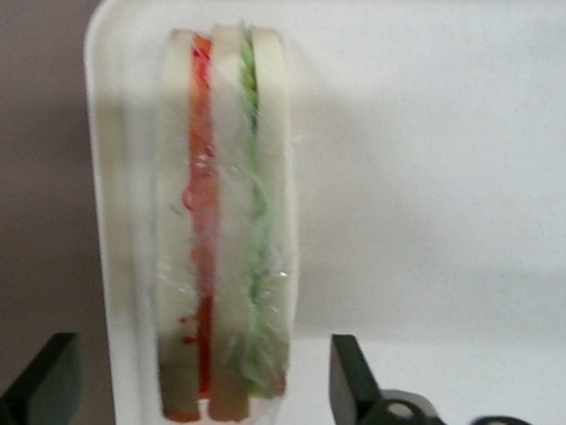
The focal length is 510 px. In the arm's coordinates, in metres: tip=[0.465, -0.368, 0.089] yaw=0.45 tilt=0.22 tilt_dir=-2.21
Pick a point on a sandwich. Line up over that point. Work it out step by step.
Sandwich: pixel (220, 246)
Where the gripper would land: (216, 330)
Offset right in the picture: about 0.000 m
Offset up in the picture: about 0.028 m
Picture right, in the arm's axes = (cos(yaw), sin(yaw)) = (cos(0.45), sin(0.45)) = (0.900, 0.435)
Picture up, in the arm's axes = (-sin(yaw), cos(yaw)) = (-0.435, 0.900)
Move = offset right * picture right + offset up * picture up = 0.000 * (0.900, 0.435) + 0.028 * (-0.435, 0.900) = (-0.012, 0.025) m
New position = tip + move = (0.465, -0.368) + (-0.012, 0.025) = (0.453, -0.343) m
Length of the move = sqrt((-0.012)^2 + 0.025^2) = 0.028 m
Lined up to begin with (within 0.02 m)? 0.028 >= 0.02, so no
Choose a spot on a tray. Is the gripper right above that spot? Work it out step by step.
Tray: pixel (455, 166)
Where the gripper would land: (216, 330)
Offset right in the picture: about 0.087 m
Offset up in the picture: about 0.042 m
Picture right, in the arm's axes = (cos(yaw), sin(yaw)) = (cos(0.45), sin(0.45)) = (0.900, 0.435)
Picture up, in the arm's axes = (-sin(yaw), cos(yaw)) = (-0.435, 0.900)
Move = offset right * picture right + offset up * picture up = 0.087 * (0.900, 0.435) + 0.042 * (-0.435, 0.900) = (0.060, 0.076) m
New position = tip + move = (0.465, -0.368) + (0.060, 0.076) = (0.525, -0.292) m
Length of the move = sqrt(0.060^2 + 0.076^2) = 0.097 m
Lined up (within 0.02 m)? 0.097 >= 0.02, so no
